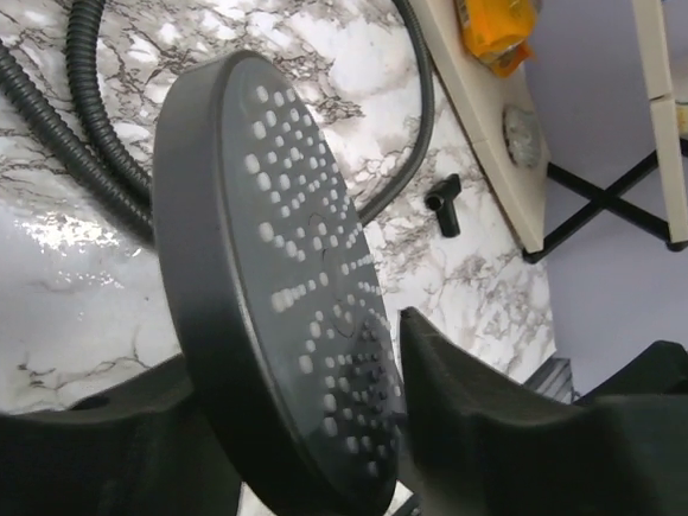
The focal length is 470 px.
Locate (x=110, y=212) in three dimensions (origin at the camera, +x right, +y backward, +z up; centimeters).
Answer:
(-12.5, -25.0, 2.4)

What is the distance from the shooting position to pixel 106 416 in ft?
0.209

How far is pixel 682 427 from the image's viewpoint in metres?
0.033

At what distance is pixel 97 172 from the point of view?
23.4cm

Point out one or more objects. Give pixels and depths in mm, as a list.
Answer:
- hose (39, 100): 216 mm

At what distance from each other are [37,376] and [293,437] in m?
0.197

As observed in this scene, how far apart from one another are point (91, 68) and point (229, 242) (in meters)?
0.220

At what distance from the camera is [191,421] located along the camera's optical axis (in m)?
0.080

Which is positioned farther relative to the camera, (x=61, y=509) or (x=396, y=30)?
(x=396, y=30)

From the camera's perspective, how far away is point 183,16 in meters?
0.295

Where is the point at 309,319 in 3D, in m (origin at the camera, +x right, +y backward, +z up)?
(-0.007, -0.094, -0.012)

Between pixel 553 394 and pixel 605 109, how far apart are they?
1.722 ft

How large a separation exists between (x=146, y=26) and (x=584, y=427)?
312mm

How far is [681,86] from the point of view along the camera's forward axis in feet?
1.941

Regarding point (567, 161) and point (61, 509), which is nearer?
point (61, 509)

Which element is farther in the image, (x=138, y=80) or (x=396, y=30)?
(x=396, y=30)

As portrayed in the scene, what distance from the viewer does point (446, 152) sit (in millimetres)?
579

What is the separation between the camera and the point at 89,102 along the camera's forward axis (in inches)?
9.25
